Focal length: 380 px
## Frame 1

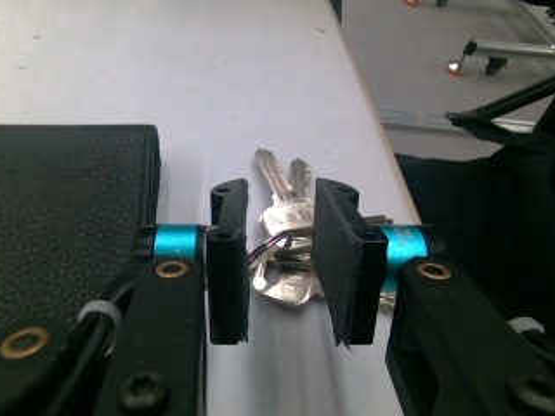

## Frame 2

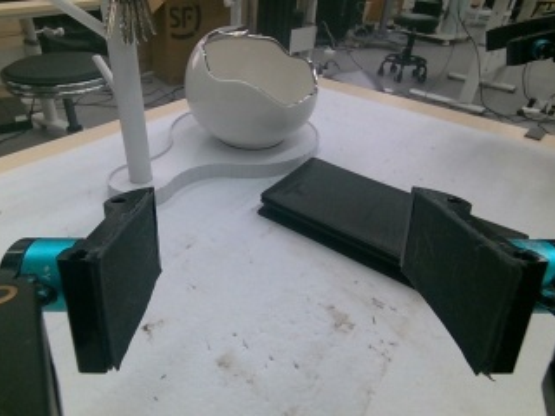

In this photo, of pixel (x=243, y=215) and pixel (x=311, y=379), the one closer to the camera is pixel (x=311, y=379).
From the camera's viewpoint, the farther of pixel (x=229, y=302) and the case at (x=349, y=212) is the case at (x=349, y=212).
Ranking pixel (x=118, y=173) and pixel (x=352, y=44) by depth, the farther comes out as pixel (x=352, y=44).
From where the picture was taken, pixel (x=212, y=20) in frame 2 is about two hundred forty-four centimetres away.
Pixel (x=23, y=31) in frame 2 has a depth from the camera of one hundred fifty centimetres.
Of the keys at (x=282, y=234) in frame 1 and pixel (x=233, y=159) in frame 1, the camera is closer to the keys at (x=282, y=234) in frame 1.
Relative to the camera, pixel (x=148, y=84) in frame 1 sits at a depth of eighteen centimetres.
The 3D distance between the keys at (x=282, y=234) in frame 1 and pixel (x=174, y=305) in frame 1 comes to six centimetres.
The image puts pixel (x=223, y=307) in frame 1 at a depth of eight centimetres.
